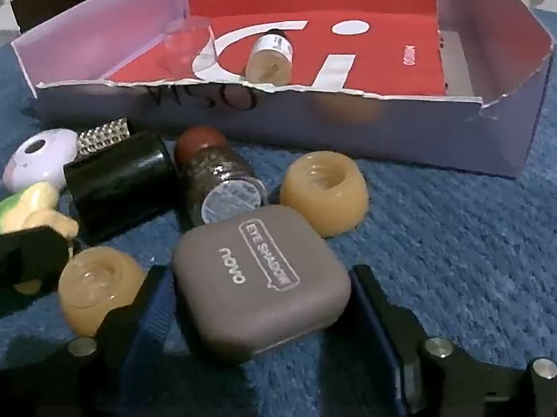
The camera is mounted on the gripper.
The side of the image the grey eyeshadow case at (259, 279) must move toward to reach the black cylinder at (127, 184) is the left.
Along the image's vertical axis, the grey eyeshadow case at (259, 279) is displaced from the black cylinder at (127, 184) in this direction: down.
